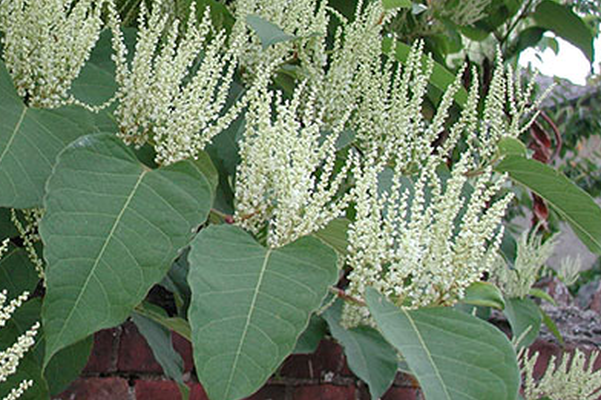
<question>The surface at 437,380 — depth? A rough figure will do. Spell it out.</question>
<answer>Eight hundred twenty-six millimetres.</answer>
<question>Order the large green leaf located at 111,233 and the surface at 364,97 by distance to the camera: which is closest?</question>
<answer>The large green leaf located at 111,233.</answer>
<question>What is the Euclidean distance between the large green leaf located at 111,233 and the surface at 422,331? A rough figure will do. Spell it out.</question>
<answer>One hundred ninety-four millimetres.</answer>
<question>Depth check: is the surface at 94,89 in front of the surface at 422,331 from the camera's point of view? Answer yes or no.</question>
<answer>No.</answer>
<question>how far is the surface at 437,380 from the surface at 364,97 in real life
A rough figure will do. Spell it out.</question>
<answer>Two hundred ninety-nine millimetres.</answer>
